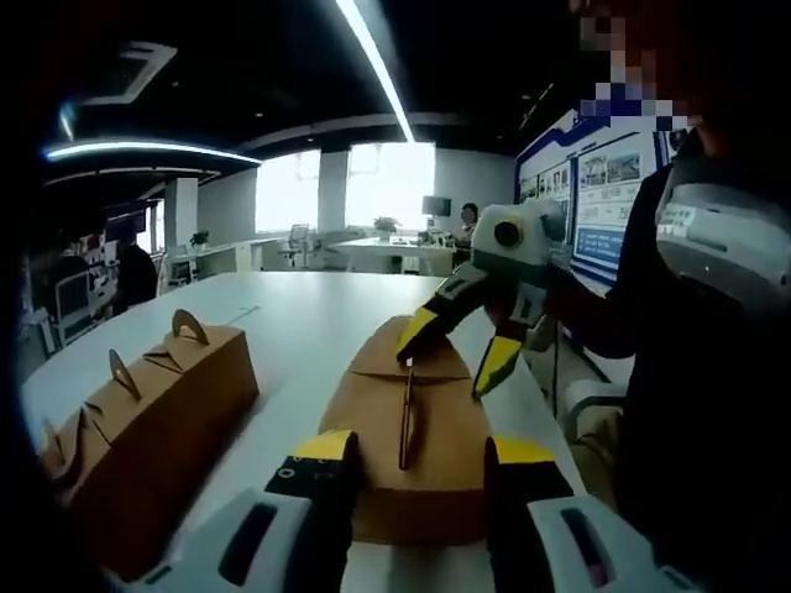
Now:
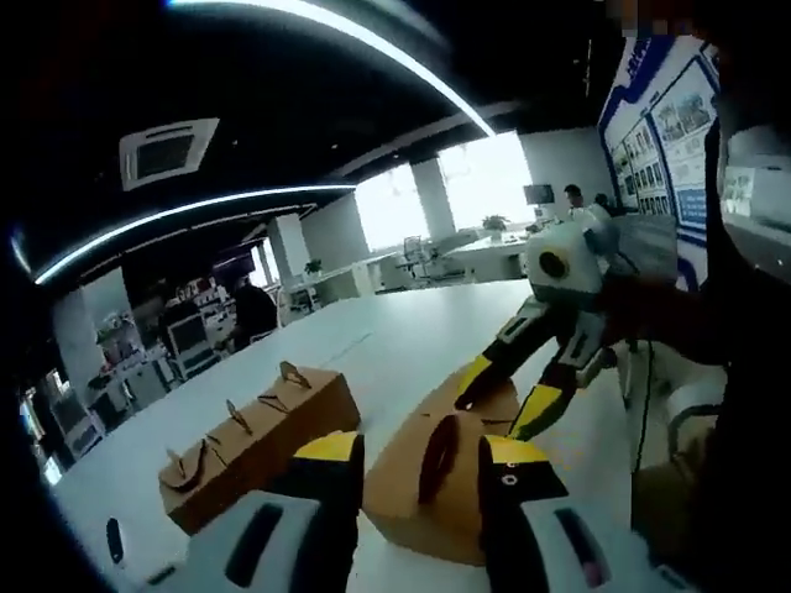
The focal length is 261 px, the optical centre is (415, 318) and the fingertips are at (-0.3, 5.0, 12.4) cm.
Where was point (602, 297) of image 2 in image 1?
[546, 271]
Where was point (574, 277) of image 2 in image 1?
[526, 248]
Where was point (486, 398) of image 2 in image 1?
[426, 354]
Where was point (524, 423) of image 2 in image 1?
[492, 370]
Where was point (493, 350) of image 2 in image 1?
[434, 305]
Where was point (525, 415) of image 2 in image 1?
[489, 364]
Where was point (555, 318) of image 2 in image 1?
[491, 286]
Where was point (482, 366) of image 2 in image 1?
[426, 318]
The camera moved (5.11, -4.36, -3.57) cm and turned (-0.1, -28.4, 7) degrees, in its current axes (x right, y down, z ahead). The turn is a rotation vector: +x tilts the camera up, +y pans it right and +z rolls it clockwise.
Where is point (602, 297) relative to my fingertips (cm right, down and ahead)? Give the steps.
Same point in image 1: (546, 271)
Lens distortion: too large to triangulate
Depth by eye ~ 16.8 cm
Right of the camera ~ 14.9 cm
Down from the camera ~ -1.7 cm
From the fingertips = (right, down, depth) - fingertips = (14.9, -1.7, 16.8) - (-0.3, 5.0, 12.4) = (15.2, -6.7, 4.4) cm
If I closed now, would that point be between the fingertips? no
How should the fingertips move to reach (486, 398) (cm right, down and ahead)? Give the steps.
Same point in image 1: (426, 354)
Lens distortion: small
Corrected for the turn = (426, 354) rotated by (0.1, 28.4, -7) degrees = (576, 349)
Shift in x = 576 - 486 = 90 px
Pixels from centre = 576 - 415 = 161 px
Depth = (focal length * move right - pixels from centre * move ahead) / shift = (261 * 5.11 - 161 * (-3.57)) / 90 = (1333.71 - (-574.77)) / 90 = 1908.48 / 90 = 21.2 cm
Right of the camera ~ 6.1 cm
Down from the camera ~ 6.9 cm
From the fingertips = (right, down, depth) - fingertips = (6.1, 6.9, 21.2) - (-0.3, 5.0, 12.4) = (6.4, 1.9, 8.8) cm
If I closed now, would that point be between the fingertips? no
